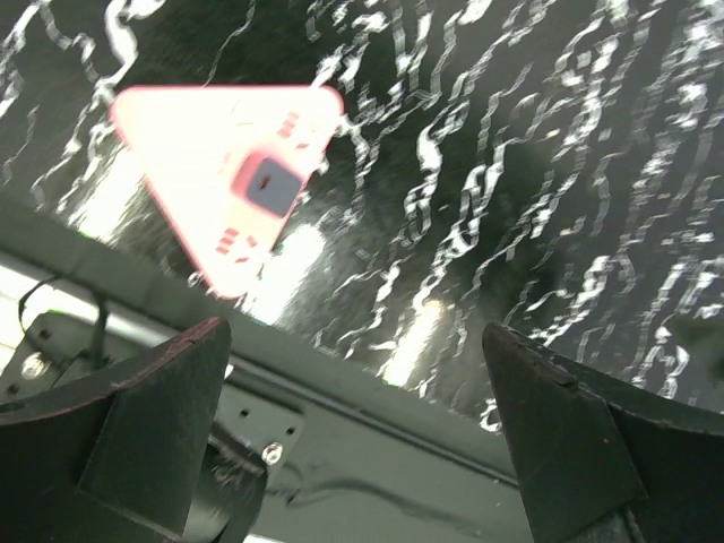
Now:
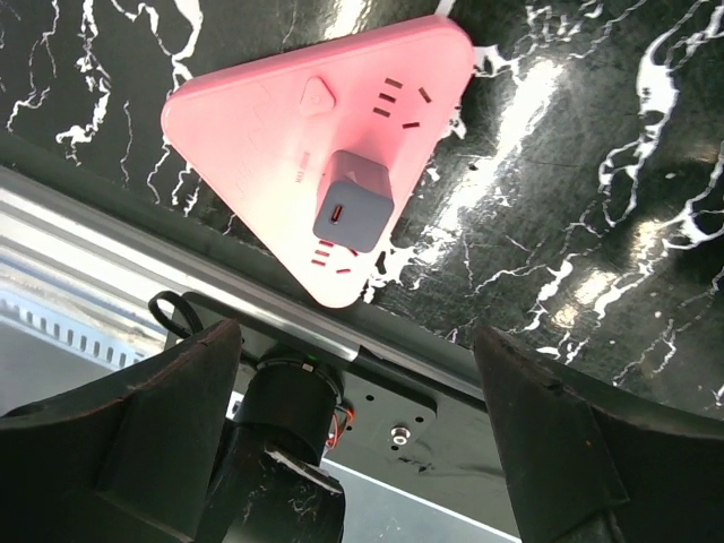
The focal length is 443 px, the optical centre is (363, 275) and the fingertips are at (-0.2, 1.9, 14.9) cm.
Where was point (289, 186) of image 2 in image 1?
[210, 176]
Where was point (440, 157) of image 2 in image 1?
[311, 184]
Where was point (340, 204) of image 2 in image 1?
[268, 175]
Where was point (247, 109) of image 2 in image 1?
[189, 110]
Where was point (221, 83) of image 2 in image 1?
[169, 88]
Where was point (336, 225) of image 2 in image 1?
[264, 192]
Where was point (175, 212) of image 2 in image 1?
[57, 220]
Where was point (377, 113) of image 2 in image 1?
[281, 134]
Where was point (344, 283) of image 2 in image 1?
[240, 273]
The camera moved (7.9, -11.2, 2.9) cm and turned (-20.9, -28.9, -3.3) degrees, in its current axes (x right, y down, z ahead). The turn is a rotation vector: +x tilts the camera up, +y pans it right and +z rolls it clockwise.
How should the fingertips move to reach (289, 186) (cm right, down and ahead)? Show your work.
Match in image 1: (210, 176)
Lens distortion: small
Without the rotation = (210, 176) rotated by (20.9, 28.9, 3.3) degrees = (448, -16)
Shift in y = -16 - 186 = -202 px
Pixels from centre = -16 - 275 = -291 px
Depth = (focal length · move down - pixels from centre · move ahead) / shift = (443 · (-11.2) - (-291) · 2.9) / (-202) = (-4961.6 - (-843.9)) / (-202) = -4117.7 / (-202) = 20.4 cm
Right of the camera = (x - centre x) · depth / focal length = (289 - 363) · 20.4 / 443 = -3.4 cm
Down from the camera = (y - centre y) · depth / focal length = (186 - 275) · 20.4 / 443 = -4.1 cm
Offset = (right, down, depth) - fingertips = (-3.4, -4.1, 20.4) - (-0.2, 1.9, 14.9) = (-3.2, -6.0, 5.5) cm
Between the fingers? no
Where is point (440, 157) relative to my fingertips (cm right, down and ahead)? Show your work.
Match in image 1: (311, 184)
Lens distortion: small
Without the rotation = (311, 184) rotated by (20.9, 28.9, 3.3) degrees = (571, -24)
Shift in y = -24 - 157 = -181 px
Pixels from centre = -24 - 275 = -299 px
Depth = (focal length · move down - pixels from centre · move ahead) / shift = (443 · (-11.2) - (-299) · 2.9) / (-181) = (-4961.6 - (-867.1)) / (-181) = -4094.5 / (-181) = 22.6 cm
Right of the camera = (x - centre x) · depth / focal length = (440 - 363) · 22.6 / 443 = 3.9 cm
Down from the camera = (y - centre y) · depth / focal length = (157 - 275) · 22.6 / 443 = -6.0 cm
Offset = (right, down, depth) - fingertips = (3.9, -6.0, 22.6) - (-0.2, 1.9, 14.9) = (4.1, -7.9, 7.7) cm
Between the fingers? no
